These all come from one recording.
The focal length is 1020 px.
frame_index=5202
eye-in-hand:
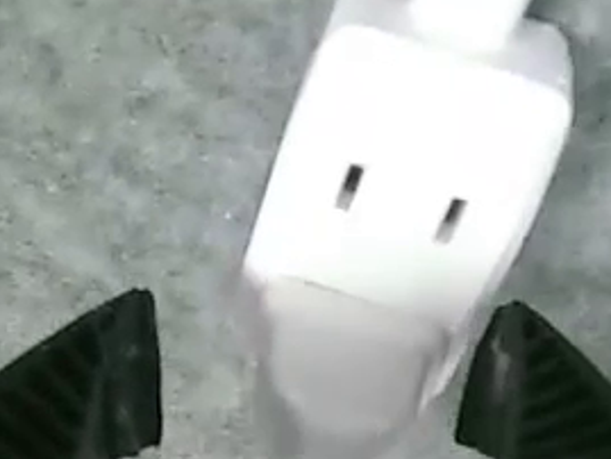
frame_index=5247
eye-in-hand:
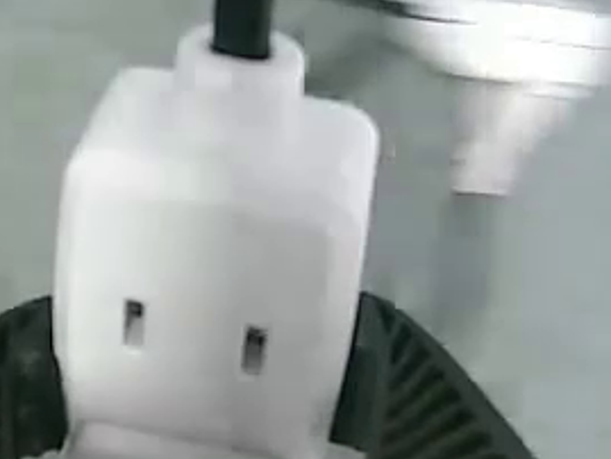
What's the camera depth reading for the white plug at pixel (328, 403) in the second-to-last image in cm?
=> 11.7 centimeters.
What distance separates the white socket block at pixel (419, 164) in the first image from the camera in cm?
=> 11.1 centimeters.
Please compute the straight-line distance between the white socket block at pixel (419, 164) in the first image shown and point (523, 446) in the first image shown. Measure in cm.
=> 3.1 centimeters.
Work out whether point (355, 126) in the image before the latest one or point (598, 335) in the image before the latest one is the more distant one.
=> Point (598, 335) in the image before the latest one.
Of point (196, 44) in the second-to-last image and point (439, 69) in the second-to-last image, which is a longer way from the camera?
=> Point (196, 44) in the second-to-last image.
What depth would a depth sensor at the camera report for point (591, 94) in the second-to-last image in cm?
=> 12.3 centimeters.
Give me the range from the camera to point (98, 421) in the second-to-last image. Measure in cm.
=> 10.8 centimeters.
